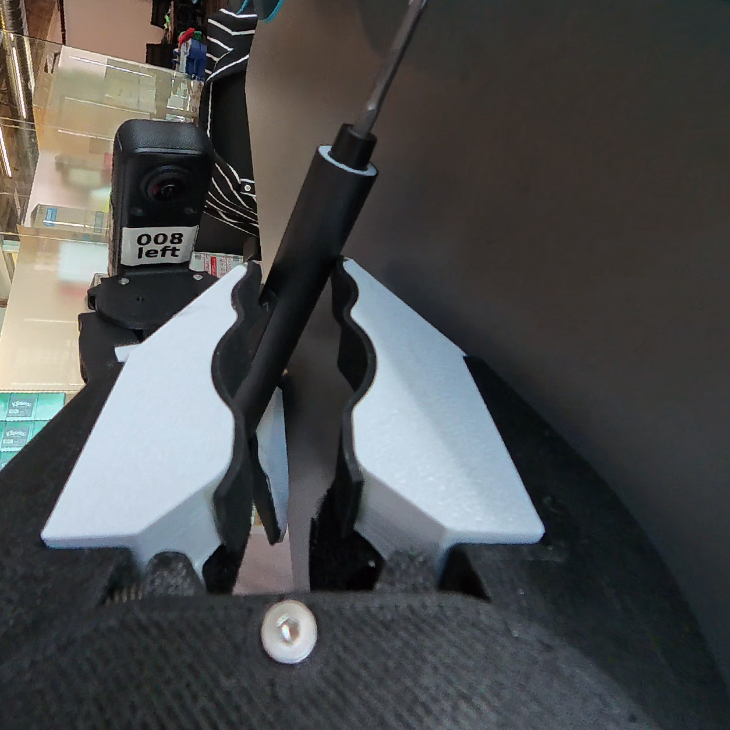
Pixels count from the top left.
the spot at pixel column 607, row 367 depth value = 8.4 cm.
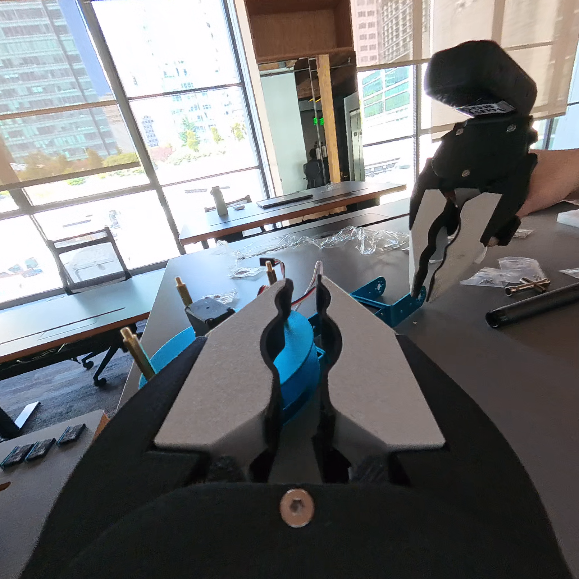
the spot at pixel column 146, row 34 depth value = 288.1 cm.
